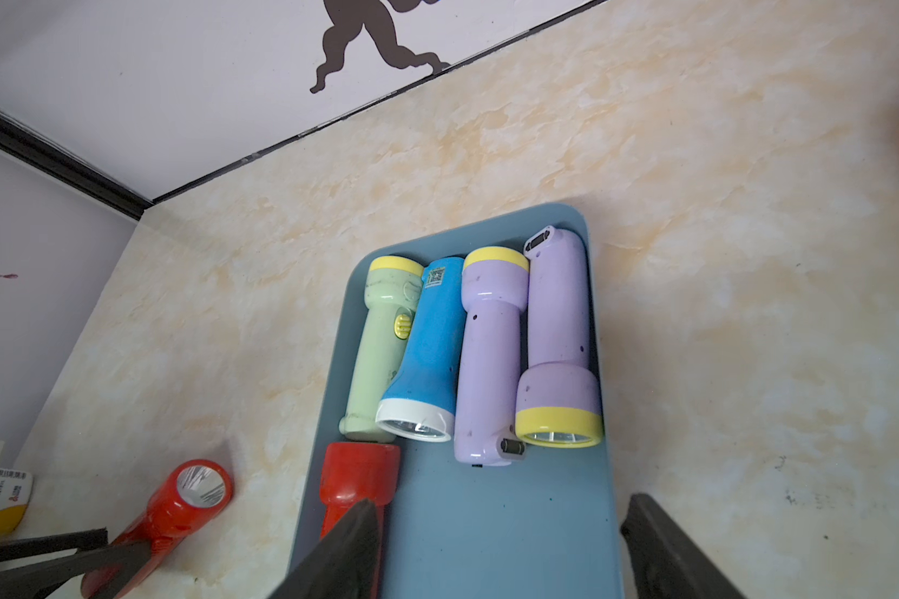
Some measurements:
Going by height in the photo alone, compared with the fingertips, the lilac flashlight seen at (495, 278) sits higher.
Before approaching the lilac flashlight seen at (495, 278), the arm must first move 0.7 cm to the left and 0.6 cm up.
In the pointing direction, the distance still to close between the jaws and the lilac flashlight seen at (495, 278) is 14.9 cm.
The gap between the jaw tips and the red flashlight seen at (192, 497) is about 31.1 cm.
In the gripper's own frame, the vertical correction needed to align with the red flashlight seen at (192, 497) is 15.3 cm down.
